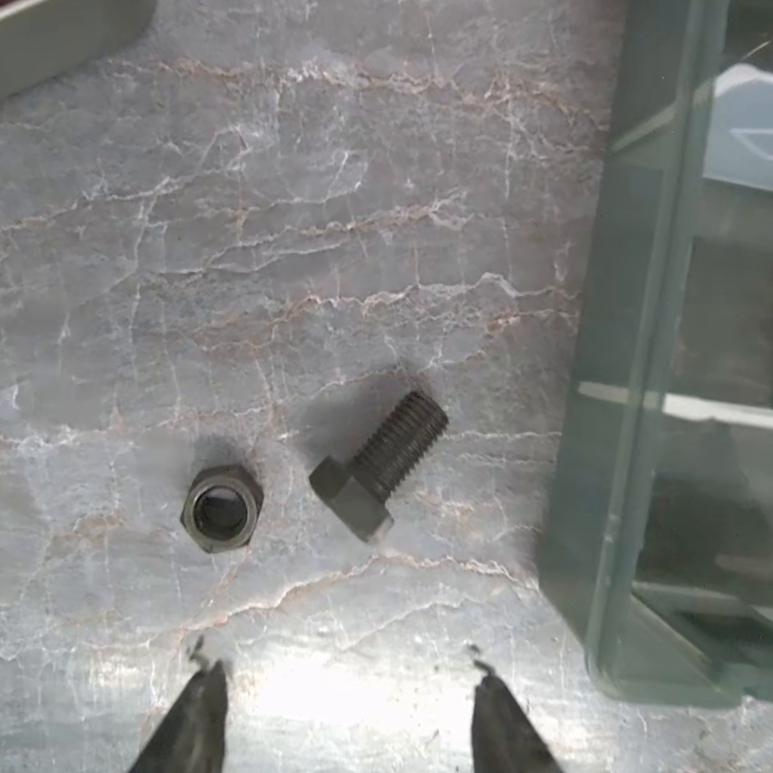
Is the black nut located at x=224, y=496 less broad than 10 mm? no
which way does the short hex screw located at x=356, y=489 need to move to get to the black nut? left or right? left
